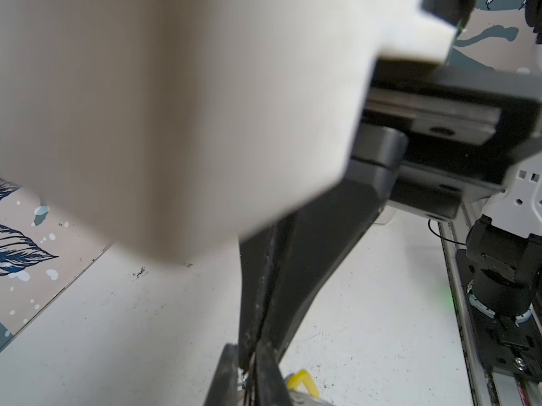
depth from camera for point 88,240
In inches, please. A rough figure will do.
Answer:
26
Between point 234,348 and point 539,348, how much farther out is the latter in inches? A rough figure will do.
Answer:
12
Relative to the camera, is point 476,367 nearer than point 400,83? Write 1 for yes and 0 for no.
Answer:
0
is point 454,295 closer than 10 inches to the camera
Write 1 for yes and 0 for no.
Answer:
0
